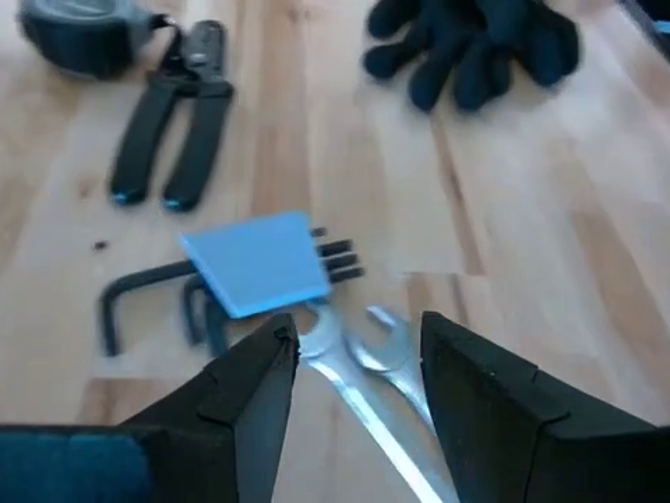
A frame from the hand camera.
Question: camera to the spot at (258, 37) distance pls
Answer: 31.7 cm

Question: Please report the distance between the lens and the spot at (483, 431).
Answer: 7.5 cm

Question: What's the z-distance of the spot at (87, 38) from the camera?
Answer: 24.1 cm

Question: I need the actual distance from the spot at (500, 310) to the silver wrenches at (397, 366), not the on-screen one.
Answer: 6.3 cm

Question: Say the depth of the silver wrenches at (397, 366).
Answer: 18.8 cm

